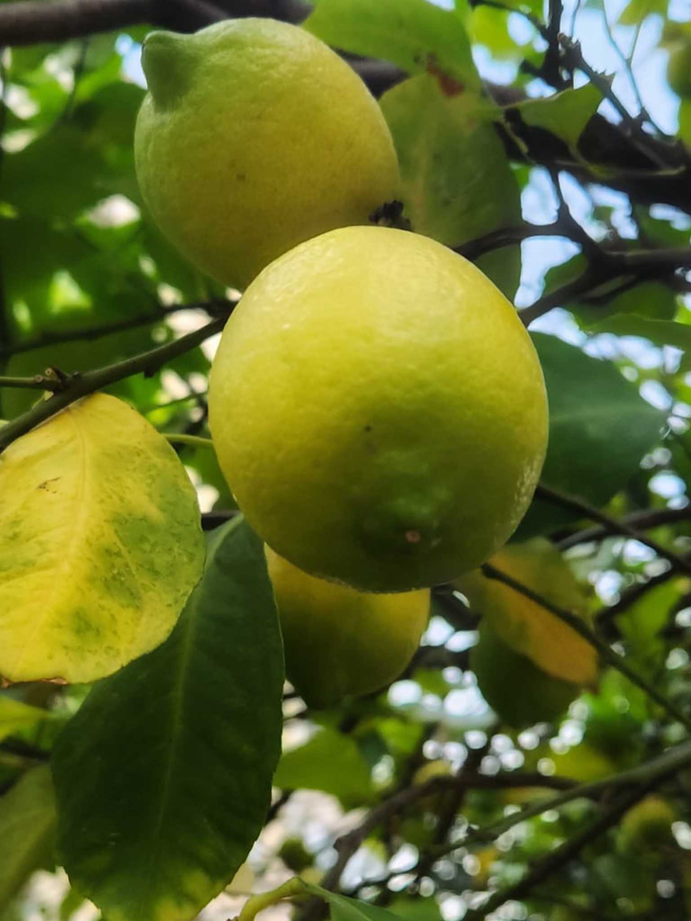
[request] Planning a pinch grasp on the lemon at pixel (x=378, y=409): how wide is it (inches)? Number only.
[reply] 2.6
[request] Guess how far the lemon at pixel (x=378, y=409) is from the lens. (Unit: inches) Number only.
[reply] 9.6
